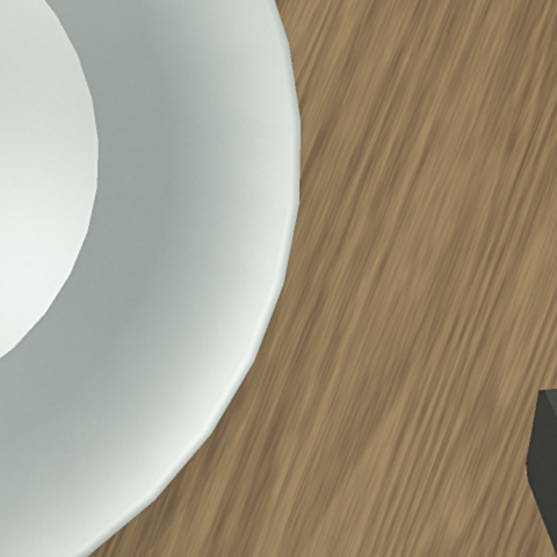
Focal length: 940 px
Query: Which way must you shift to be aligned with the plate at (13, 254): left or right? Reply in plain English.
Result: Relative to my fingers, the plate at (13, 254) is on my left.
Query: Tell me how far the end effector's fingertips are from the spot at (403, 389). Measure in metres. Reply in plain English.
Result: Measured at the fingertips, my distance to the spot at (403, 389) is 0.150 metres.
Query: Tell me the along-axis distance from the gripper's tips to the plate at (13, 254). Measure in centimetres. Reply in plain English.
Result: Counting only the direction the gripper points, the plate at (13, 254) is ahead of the jaw tips by 11.6 centimetres.
